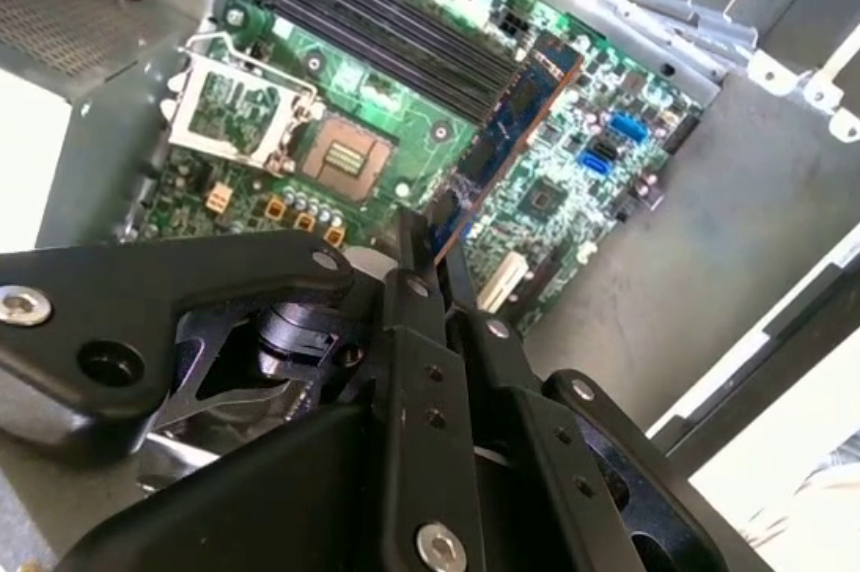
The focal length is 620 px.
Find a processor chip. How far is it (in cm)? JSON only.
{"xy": [349, 156], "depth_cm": 34.1}
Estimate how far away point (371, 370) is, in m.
0.099
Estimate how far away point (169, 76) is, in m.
0.293
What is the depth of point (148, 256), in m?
0.088
